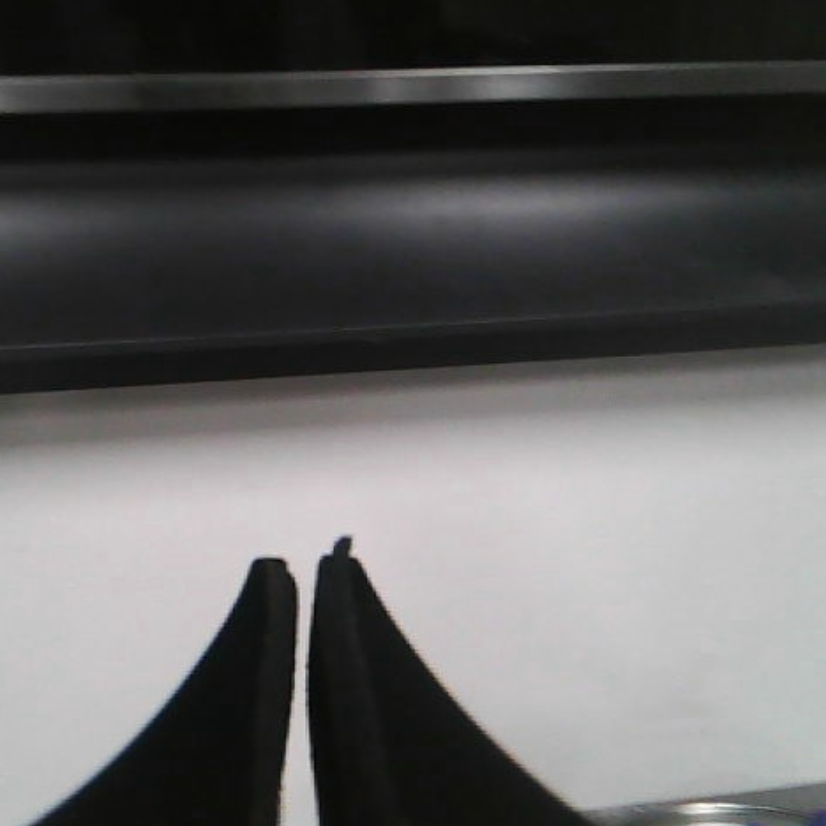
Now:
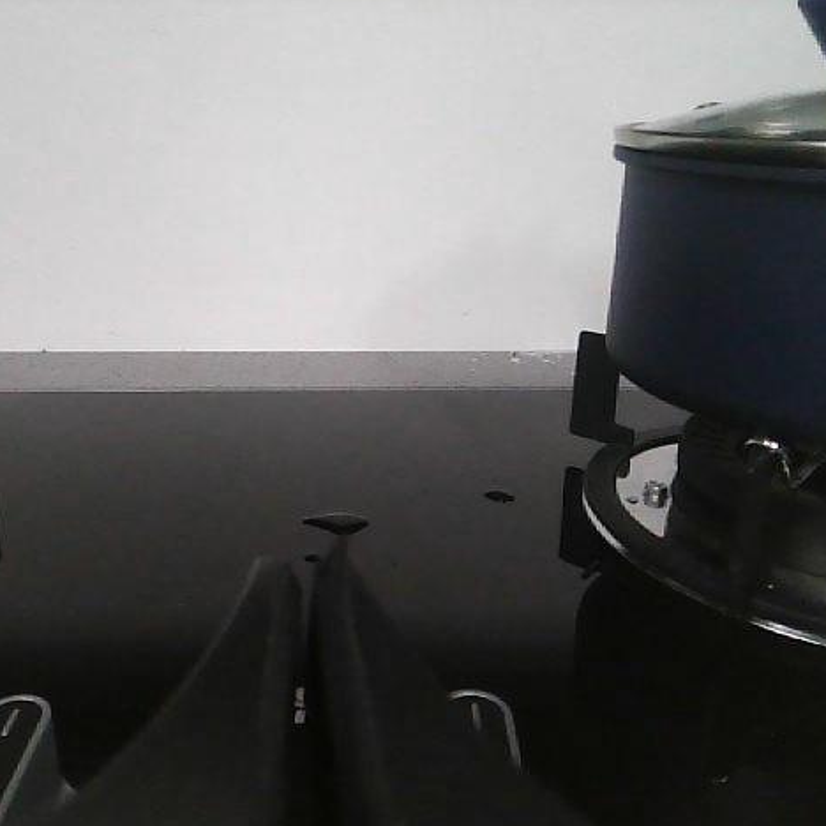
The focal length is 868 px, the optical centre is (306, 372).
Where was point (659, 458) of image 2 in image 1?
out of view
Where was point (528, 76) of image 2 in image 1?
[423, 559]
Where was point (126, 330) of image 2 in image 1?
out of view
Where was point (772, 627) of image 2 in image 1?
out of view
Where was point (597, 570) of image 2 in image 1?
out of view
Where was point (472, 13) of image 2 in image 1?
[358, 502]
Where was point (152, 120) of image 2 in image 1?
[7, 636]
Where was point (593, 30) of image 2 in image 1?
[487, 512]
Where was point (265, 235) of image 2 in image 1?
hidden
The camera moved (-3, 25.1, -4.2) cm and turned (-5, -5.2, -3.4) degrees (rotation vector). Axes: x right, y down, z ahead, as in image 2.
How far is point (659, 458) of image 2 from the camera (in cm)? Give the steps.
Match in image 1: out of view, so can't triangulate
Estimated depth: about 39.0 cm
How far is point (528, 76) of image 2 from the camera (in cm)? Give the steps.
Match in image 1: (423, 559)
Lens distortion: small
Corrected for the turn = (423, 559) rotated by (5, 5.2, 3.4) degrees = (493, 492)
Shift in y = 492 - 76 = 416 px
Pixels from centre = 492 - 372 = 120 px
Depth = (focal length * move down - pixels from centre * move ahead) / shift = (868 * 25.1 - 120 * (-4.2)) / 416 = (21786.8 - (-504)) / 416 = 22290.8 / 416 = 53.6 cm
